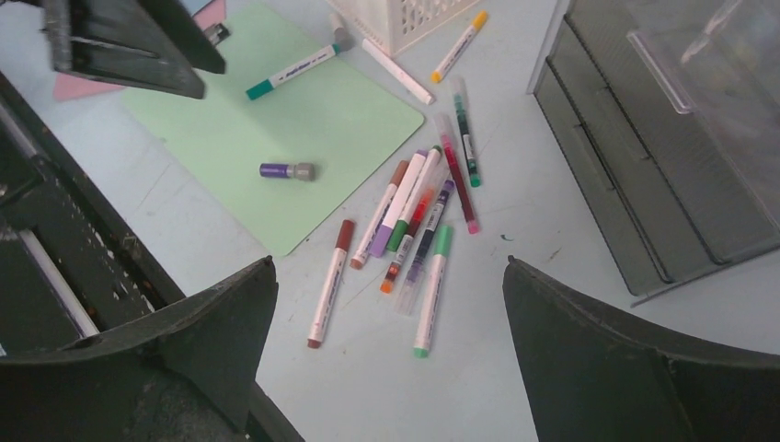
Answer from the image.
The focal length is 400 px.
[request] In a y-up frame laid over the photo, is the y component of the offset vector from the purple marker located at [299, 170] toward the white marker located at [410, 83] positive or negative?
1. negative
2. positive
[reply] 2
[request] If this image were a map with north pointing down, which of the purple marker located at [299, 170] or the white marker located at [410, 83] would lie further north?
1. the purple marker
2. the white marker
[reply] 1
